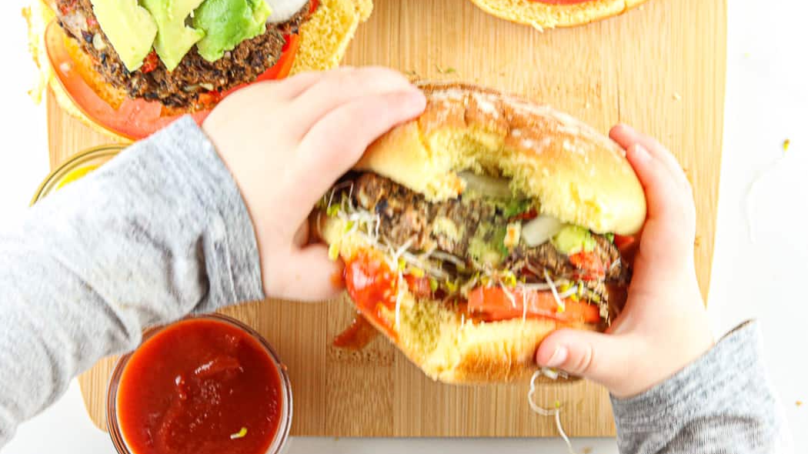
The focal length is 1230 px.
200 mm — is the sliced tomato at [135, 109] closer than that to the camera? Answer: No
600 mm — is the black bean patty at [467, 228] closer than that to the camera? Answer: Yes
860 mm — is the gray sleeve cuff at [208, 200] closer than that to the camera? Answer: Yes
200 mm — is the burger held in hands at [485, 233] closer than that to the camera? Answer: No
